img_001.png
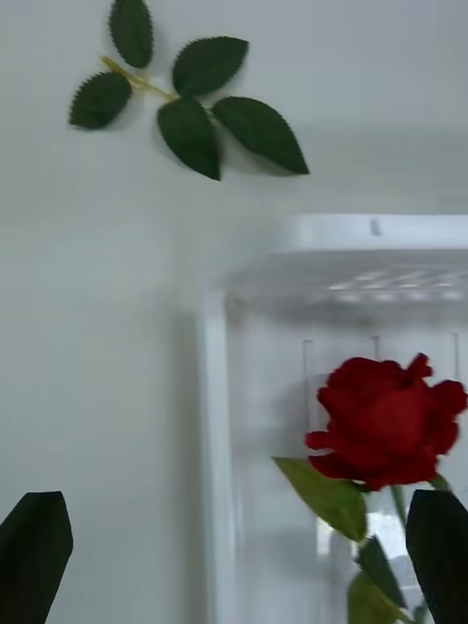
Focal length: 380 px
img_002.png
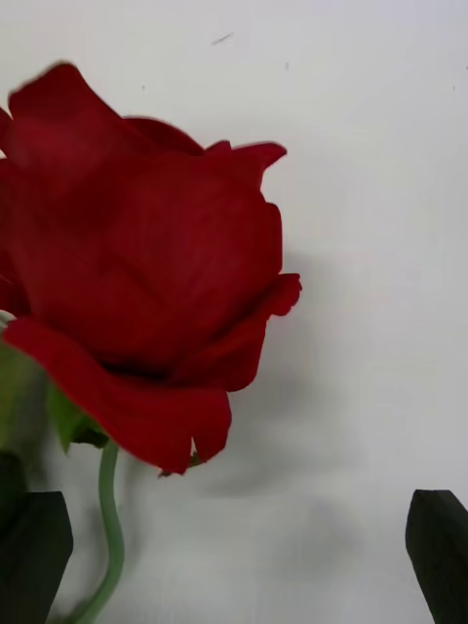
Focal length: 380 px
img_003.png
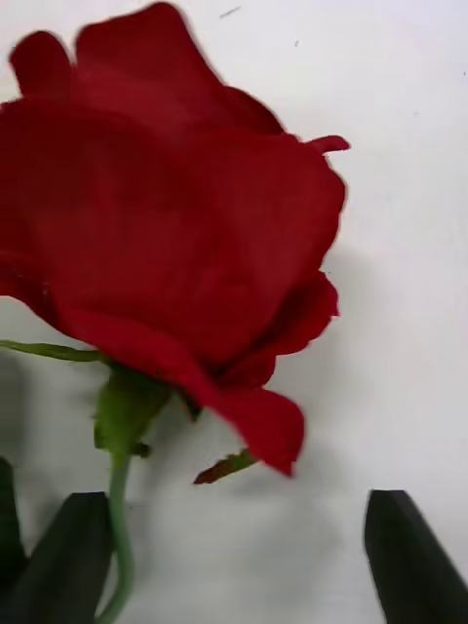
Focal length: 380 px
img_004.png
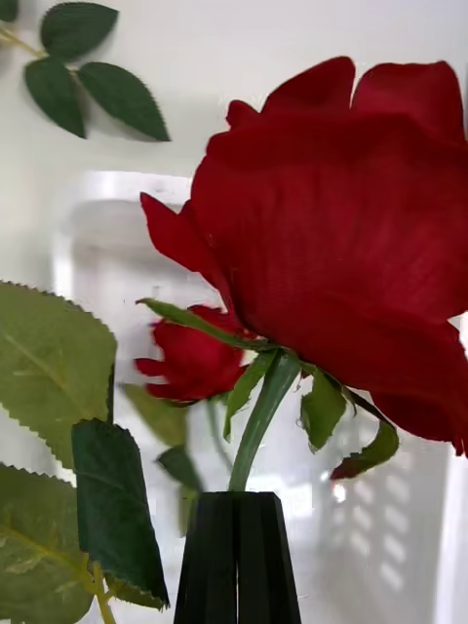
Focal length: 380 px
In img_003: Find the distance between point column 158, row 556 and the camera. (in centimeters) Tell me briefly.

Roughly 10.9 centimeters from the viewpoint.

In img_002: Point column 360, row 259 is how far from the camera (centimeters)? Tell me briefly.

13.8 centimeters from the camera.

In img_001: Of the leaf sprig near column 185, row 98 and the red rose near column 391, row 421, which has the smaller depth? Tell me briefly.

The red rose is nearer the lens.

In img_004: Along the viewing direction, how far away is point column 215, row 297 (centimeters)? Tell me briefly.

That's 31.0 centimeters.

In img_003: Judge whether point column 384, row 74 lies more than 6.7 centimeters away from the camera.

Yes

